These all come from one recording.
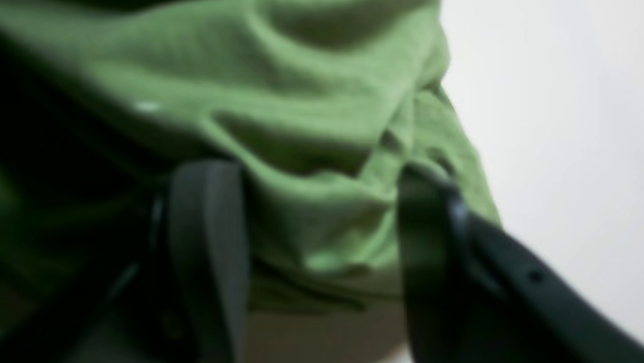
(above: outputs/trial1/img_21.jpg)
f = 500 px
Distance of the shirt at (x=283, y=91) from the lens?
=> Approx. 125 mm.
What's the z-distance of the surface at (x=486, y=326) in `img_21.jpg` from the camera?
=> Approx. 78 mm.
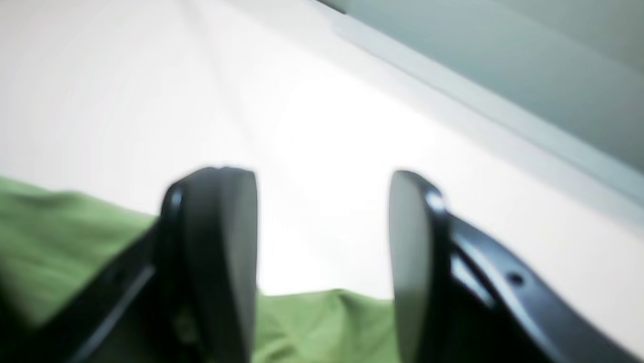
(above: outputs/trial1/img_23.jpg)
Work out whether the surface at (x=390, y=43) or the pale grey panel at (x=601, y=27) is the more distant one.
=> The surface at (x=390, y=43).
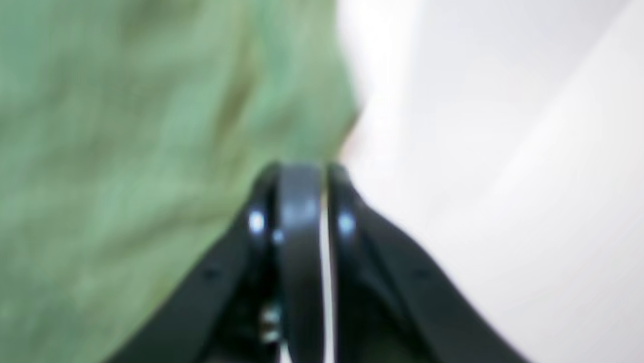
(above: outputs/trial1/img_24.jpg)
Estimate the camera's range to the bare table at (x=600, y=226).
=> Approx. 314 mm.
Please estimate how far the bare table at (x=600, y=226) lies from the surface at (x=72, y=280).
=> Approx. 301 mm.
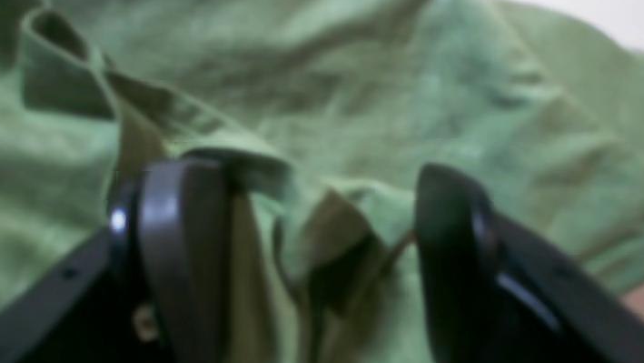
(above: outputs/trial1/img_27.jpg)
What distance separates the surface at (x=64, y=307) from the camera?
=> Approx. 70 mm.
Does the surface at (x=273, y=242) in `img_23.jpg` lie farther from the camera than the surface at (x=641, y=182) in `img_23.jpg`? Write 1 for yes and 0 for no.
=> 0
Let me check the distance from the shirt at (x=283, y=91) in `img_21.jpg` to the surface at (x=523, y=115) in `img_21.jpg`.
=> Approx. 171 mm.
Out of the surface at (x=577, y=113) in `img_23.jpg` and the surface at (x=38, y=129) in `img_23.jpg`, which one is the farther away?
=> The surface at (x=577, y=113) in `img_23.jpg`.
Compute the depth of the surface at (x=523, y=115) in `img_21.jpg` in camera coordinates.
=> Approx. 255 mm.
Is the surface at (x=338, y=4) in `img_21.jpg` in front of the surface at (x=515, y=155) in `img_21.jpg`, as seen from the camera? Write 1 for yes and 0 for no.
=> 1
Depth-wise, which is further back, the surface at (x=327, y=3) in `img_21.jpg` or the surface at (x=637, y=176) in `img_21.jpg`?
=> The surface at (x=637, y=176) in `img_21.jpg`.
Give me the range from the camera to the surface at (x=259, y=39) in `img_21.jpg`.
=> Approx. 121 mm.
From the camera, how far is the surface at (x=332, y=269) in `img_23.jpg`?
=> Approx. 404 mm.
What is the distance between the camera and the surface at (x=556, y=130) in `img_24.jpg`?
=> Approx. 293 mm.
